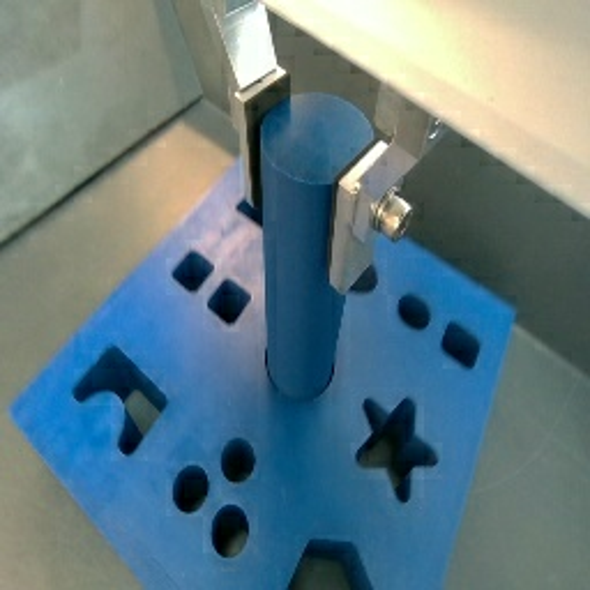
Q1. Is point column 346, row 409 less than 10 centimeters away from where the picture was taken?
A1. nope

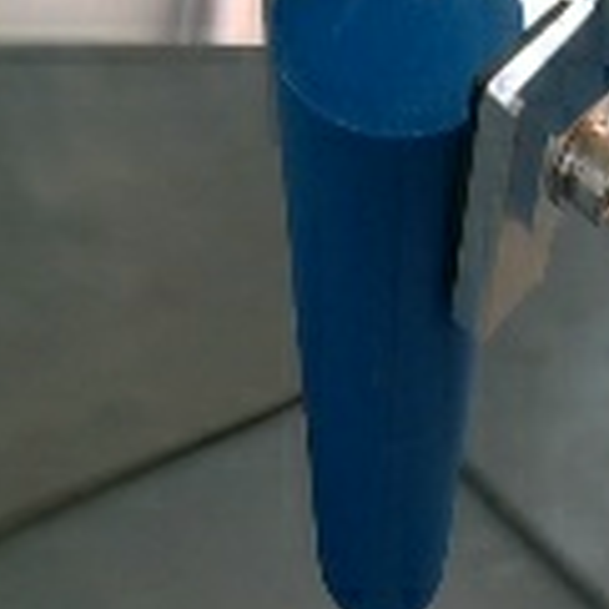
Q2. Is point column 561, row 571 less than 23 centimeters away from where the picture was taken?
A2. nope

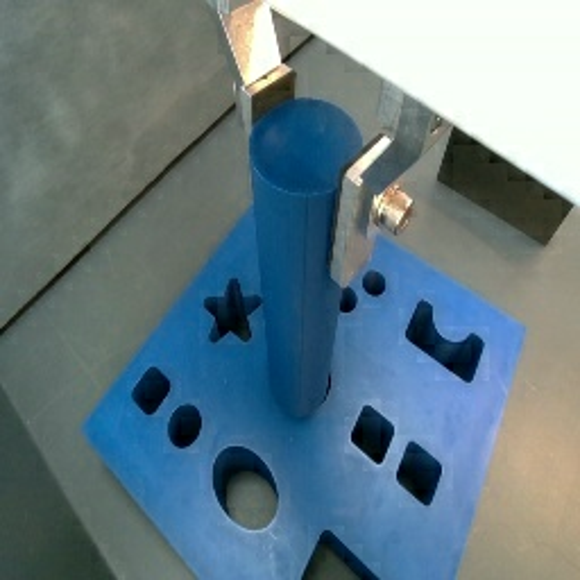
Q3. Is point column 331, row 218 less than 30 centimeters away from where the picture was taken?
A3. yep

